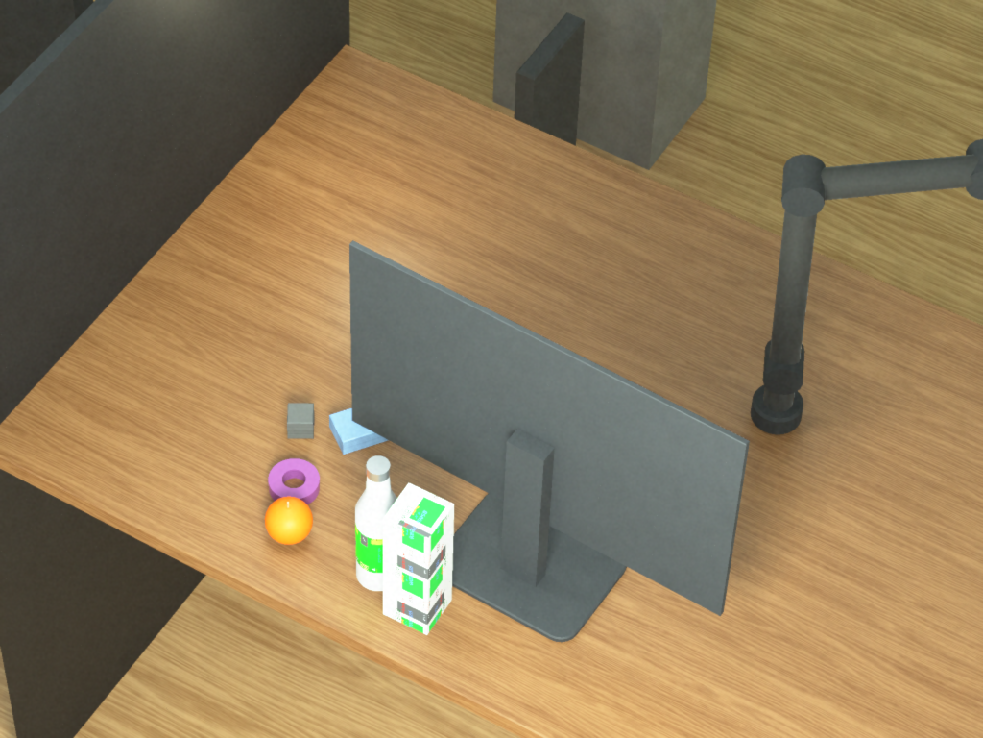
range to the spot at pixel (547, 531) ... 377 cm
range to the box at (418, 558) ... 367 cm
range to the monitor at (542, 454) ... 363 cm
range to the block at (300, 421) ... 397 cm
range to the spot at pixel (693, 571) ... 365 cm
